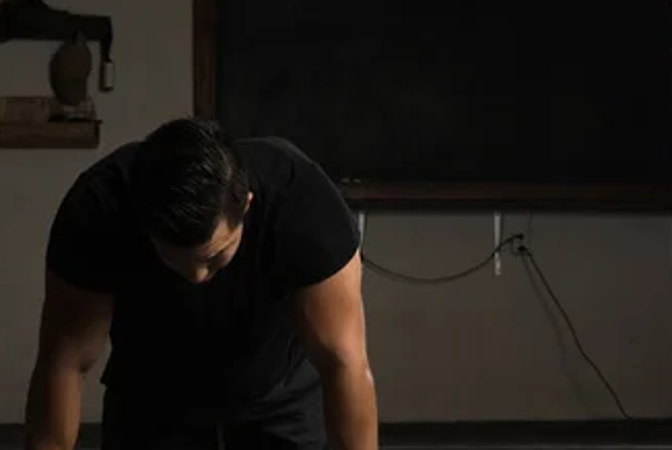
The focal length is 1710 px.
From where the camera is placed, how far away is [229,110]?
625 cm

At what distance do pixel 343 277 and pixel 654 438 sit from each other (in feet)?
9.49

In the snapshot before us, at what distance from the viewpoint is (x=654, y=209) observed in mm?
6313

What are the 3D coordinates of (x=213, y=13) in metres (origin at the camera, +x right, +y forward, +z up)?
(-0.45, 6.23, 0.77)

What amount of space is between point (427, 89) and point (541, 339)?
1.00 meters

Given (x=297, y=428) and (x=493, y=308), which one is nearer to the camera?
(x=297, y=428)

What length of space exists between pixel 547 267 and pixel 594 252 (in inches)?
7.1

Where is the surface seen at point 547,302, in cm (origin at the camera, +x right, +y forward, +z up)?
(77, 629, -28)

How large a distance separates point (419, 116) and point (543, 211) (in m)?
0.57

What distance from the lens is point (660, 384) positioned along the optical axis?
6.29 metres

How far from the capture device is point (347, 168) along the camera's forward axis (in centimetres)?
622

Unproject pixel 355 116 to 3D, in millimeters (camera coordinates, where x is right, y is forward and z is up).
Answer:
(70, 6234, 392)

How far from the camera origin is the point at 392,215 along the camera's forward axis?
6.28m

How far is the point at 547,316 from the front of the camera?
6284 mm

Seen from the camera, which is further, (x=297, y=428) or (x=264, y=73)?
(x=264, y=73)

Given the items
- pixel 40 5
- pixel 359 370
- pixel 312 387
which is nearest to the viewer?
pixel 359 370

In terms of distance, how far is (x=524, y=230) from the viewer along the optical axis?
6301 mm

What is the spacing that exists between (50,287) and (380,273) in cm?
349

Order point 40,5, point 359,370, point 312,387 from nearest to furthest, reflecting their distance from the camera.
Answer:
point 359,370 → point 312,387 → point 40,5

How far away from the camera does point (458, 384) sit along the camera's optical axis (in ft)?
20.5

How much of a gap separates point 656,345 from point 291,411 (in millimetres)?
3241

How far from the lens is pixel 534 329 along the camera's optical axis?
6.28 m

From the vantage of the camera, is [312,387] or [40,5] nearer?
[312,387]
